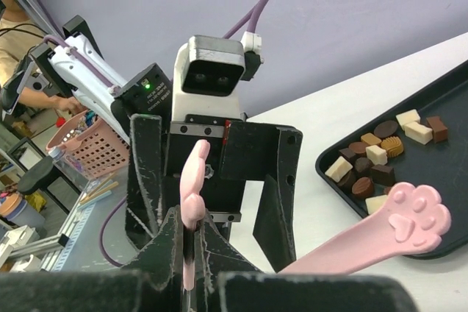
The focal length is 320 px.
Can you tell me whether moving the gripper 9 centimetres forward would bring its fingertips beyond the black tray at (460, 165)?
no

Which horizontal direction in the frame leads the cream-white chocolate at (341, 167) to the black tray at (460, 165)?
right

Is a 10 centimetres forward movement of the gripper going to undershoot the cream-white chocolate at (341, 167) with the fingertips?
yes

